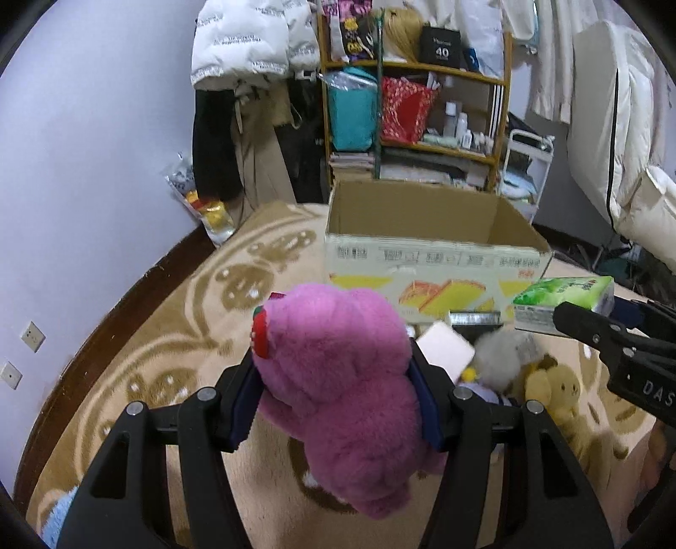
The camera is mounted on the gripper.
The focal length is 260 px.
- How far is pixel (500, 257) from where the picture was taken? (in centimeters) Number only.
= 21.4
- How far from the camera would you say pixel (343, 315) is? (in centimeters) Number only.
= 9.0
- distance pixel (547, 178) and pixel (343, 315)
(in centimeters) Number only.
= 145.9
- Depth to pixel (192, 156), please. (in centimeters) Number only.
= 83.9
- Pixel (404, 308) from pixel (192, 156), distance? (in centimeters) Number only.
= 98.8
